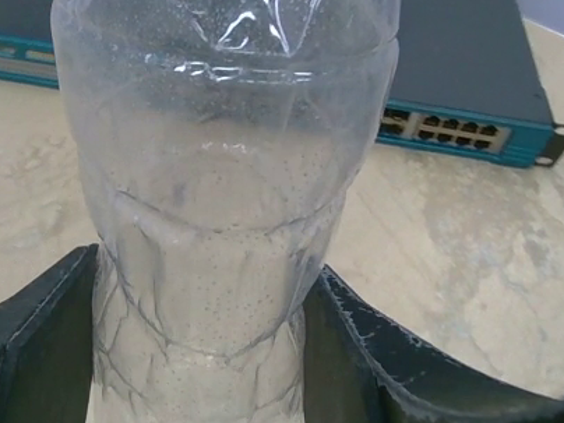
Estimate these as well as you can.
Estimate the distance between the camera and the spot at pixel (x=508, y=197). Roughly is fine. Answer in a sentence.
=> From the lens, the spot at pixel (x=508, y=197) is about 455 mm away.
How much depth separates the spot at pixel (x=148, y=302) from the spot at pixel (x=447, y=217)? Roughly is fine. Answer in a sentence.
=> The difference in camera distance, the spot at pixel (x=447, y=217) minus the spot at pixel (x=148, y=302), is 336 mm.
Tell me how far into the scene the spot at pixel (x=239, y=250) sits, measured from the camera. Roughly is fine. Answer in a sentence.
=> The spot at pixel (x=239, y=250) lies at roughly 93 mm from the camera.
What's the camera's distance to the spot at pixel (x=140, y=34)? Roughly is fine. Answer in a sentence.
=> From the lens, the spot at pixel (x=140, y=34) is about 79 mm away.
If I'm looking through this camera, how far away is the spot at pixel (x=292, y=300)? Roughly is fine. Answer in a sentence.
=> The spot at pixel (x=292, y=300) lies at roughly 111 mm from the camera.
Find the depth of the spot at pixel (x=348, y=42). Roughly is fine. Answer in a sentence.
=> Relative to the camera, the spot at pixel (x=348, y=42) sits at a depth of 86 mm.
